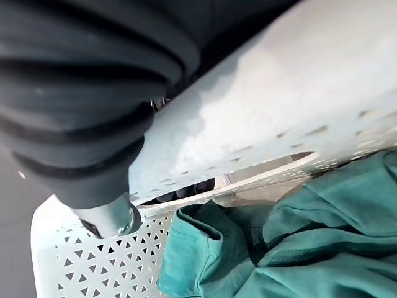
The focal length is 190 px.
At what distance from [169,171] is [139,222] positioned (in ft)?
0.14

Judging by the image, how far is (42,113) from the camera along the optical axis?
0.04 m

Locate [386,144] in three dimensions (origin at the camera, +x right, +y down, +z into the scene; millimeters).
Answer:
(94, -6, 90)

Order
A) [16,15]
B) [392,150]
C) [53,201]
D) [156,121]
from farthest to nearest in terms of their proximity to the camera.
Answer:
[53,201] > [392,150] > [156,121] > [16,15]

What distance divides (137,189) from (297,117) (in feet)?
0.26

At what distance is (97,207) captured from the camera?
0.223ft

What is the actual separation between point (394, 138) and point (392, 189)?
0.121 feet

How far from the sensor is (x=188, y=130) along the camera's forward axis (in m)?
0.06

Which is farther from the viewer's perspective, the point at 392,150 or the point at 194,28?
the point at 392,150

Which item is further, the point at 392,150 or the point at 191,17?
the point at 392,150

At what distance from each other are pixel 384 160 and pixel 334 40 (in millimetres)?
99

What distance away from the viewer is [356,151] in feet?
0.30

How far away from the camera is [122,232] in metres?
0.09

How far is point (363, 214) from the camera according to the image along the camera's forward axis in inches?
4.16

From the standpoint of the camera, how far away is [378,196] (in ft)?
0.34

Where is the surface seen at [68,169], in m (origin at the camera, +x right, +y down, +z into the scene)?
(-0.035, 0.004, 0.052)

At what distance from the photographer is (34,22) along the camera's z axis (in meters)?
0.03

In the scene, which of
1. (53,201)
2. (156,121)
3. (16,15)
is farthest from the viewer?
(53,201)

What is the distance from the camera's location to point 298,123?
0.05m

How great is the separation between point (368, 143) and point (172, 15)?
0.306 ft

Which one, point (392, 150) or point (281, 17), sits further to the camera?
point (392, 150)

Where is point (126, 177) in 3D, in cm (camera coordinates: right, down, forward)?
(-2.4, 0.8, 6.6)

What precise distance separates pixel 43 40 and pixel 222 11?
1.43 inches
